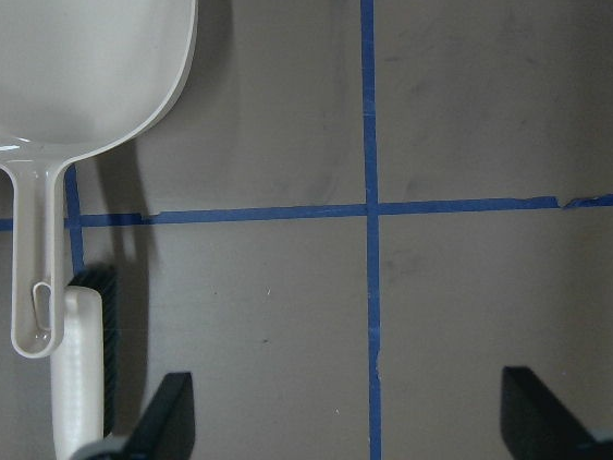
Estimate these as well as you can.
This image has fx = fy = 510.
I need to center on the white dustpan. Shift left or right?

Left.

How far back from the lens is the white dustpan?

39.6 centimeters.

Does the hand have to go higher or lower in its camera image to point at the white dustpan?

Up.

